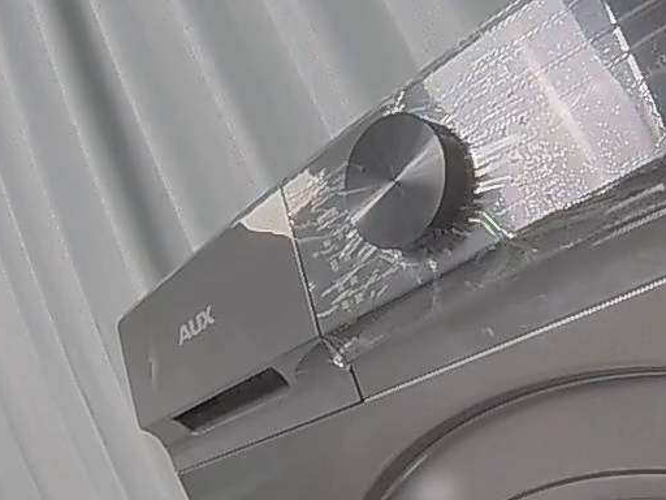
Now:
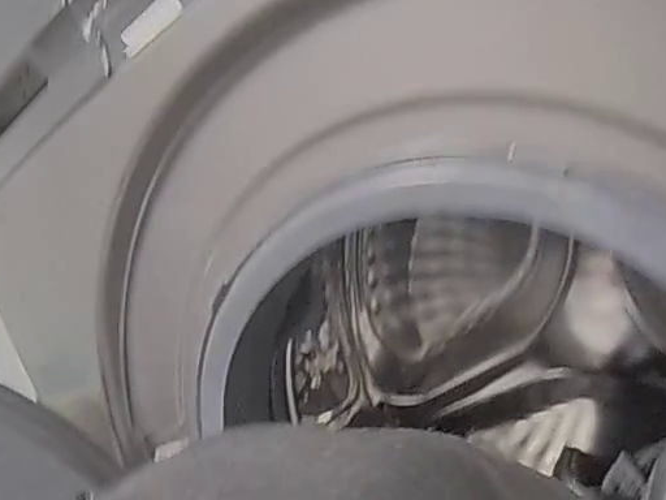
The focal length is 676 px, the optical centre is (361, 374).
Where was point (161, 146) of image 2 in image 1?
[404, 465]
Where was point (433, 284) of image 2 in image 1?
hidden
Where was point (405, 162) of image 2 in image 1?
out of view
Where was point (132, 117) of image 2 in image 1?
[376, 440]
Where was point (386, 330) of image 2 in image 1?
out of view
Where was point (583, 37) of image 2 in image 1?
out of view
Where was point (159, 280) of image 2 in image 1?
out of view
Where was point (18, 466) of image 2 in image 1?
out of view
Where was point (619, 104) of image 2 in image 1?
out of view
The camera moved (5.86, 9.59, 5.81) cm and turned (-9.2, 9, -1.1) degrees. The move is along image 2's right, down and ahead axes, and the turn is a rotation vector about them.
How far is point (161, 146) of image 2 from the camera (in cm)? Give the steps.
In image 1: (404, 465)
Lens distortion: too large to triangulate
Depth by eye ≈ 29.6 cm
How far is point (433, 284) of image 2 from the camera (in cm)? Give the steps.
In image 1: hidden, so can't triangulate
Depth by eye ≈ 59.0 cm
